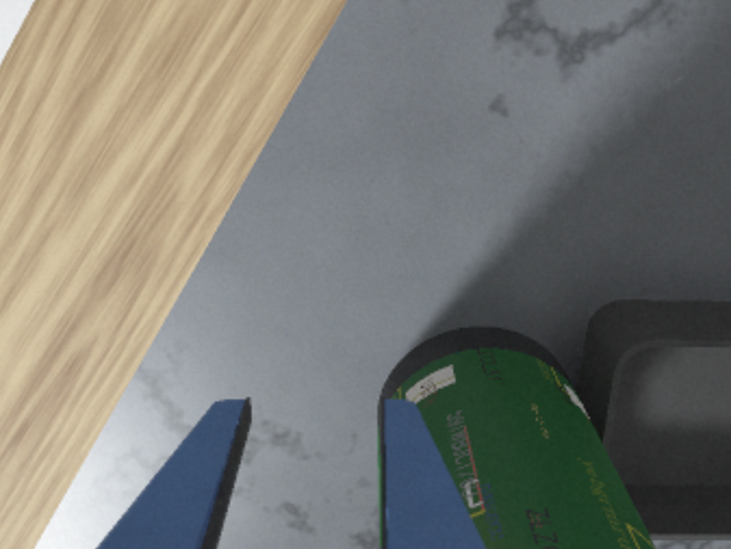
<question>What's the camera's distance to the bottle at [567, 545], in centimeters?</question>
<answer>14.5</answer>
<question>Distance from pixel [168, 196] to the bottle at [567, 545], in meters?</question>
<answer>0.147</answer>
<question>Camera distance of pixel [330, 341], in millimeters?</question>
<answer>236</answer>
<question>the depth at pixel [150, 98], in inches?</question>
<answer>8.1</answer>
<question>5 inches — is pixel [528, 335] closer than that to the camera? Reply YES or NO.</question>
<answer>NO.</answer>
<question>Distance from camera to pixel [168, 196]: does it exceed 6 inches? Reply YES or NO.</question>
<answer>YES.</answer>
